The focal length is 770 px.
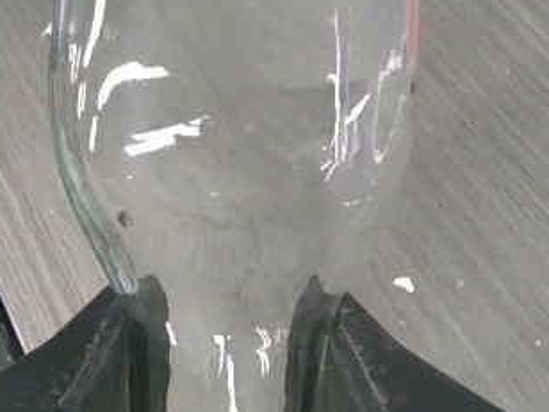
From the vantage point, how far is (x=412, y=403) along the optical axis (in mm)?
86

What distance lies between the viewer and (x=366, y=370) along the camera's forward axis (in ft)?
0.322

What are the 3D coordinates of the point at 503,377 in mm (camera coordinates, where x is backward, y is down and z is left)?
(-366, 80, -107)

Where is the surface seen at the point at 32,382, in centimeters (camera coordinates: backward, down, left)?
(-9.2, 2.1, 2.9)

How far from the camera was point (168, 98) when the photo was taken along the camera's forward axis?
11.5 centimetres

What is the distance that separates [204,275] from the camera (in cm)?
11.6

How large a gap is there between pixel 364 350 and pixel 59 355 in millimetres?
41

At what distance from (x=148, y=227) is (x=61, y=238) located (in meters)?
0.337

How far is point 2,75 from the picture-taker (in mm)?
487

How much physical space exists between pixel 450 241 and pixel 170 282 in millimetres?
297

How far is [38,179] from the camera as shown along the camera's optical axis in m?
0.454

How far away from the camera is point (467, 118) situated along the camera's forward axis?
0.417 meters

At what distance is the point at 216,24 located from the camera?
11.5 centimetres

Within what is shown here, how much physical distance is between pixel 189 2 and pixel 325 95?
0.025 meters

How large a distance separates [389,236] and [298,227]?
28.9cm

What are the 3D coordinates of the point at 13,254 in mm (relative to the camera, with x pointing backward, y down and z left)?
(-439, 28, 151)

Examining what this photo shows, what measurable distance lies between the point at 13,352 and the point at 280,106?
1.138 ft

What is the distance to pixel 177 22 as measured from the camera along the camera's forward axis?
0.115 metres
